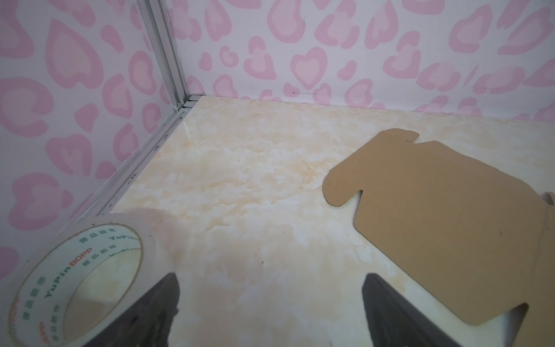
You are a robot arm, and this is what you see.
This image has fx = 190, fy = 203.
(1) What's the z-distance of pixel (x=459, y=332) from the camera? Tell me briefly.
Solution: Pixel (x=459, y=332) sits about 0.157 m away.
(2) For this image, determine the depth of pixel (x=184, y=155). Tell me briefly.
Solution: It's about 0.298 m away.
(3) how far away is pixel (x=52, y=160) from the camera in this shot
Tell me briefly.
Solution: Pixel (x=52, y=160) sits about 0.242 m away.
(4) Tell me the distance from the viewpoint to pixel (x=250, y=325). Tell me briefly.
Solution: 0.159 m.
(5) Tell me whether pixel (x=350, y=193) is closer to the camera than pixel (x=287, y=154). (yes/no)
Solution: yes
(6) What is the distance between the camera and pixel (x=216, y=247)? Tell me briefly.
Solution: The camera is 0.202 m from pixel (x=216, y=247).
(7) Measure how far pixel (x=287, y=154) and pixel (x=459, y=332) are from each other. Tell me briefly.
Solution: Roughly 0.242 m.
